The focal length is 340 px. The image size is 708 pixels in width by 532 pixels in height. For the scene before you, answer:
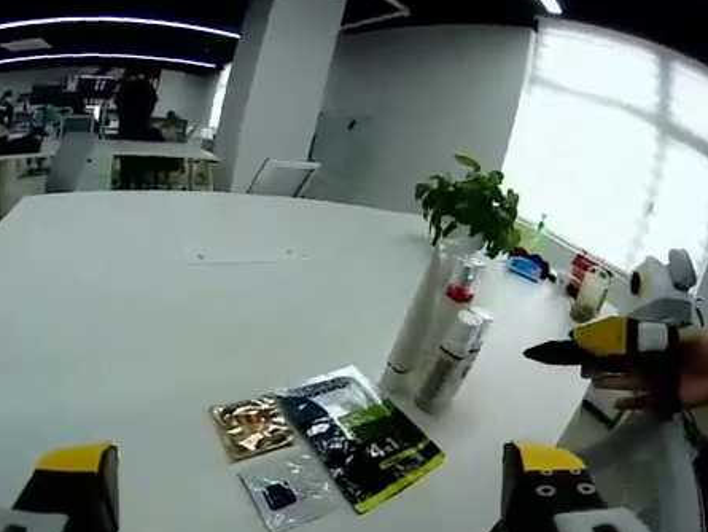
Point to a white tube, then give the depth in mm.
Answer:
(417, 314), 344 mm

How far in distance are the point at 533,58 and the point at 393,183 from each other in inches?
72.70

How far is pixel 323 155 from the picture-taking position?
12.637 ft

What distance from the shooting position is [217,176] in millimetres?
2967

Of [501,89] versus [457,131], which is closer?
[501,89]

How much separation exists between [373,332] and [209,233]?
44.8 cm

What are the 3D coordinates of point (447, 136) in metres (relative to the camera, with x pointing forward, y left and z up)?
(2.749, -0.852, 1.149)

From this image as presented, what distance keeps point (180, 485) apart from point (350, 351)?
283 mm

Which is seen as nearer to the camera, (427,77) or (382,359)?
(382,359)

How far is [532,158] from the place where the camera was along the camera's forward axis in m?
2.275

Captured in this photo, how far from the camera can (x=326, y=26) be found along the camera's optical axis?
8.722 ft

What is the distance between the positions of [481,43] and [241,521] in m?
3.370

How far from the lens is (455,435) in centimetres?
33.4

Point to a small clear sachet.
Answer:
(290, 492)

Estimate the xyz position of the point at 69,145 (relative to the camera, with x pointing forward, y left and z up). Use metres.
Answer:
(1.427, 1.717, 0.817)

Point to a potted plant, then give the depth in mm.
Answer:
(474, 206), 1002 mm

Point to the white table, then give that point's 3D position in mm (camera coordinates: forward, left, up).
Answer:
[112, 330], at (321, 288, -73)

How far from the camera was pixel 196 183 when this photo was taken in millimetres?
3066

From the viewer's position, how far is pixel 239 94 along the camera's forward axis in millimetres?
2641

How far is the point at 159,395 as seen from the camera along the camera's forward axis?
0.870ft

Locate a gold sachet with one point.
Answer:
(253, 426)

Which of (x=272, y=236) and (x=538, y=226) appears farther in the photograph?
(x=538, y=226)

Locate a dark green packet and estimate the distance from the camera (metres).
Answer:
(358,437), 0.293 metres
